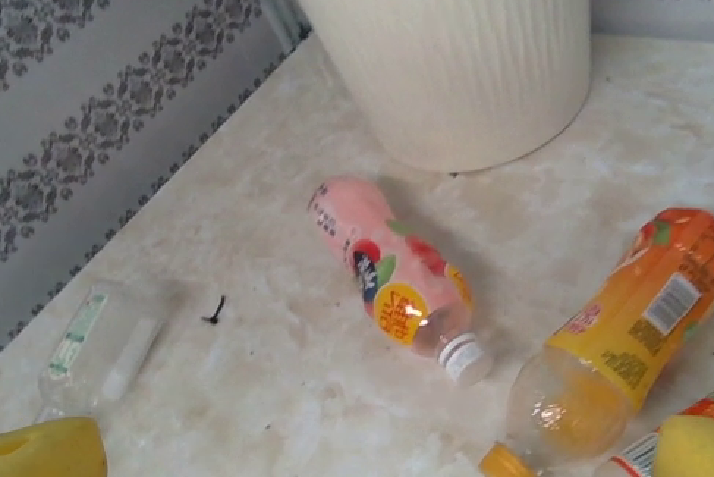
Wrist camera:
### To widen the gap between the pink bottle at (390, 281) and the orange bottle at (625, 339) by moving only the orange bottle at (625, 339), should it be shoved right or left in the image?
right

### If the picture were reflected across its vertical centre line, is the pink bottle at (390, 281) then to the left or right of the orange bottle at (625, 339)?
right

